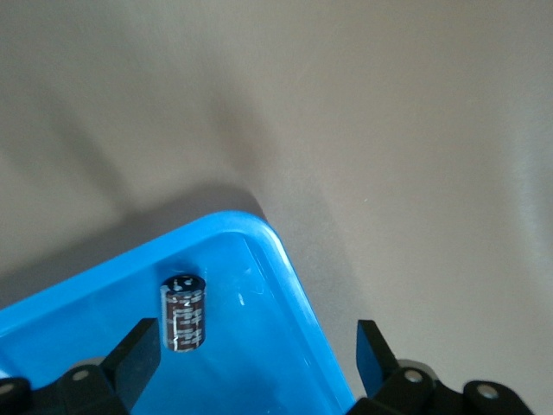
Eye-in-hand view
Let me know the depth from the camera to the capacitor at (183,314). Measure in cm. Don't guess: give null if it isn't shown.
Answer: 22.6 cm
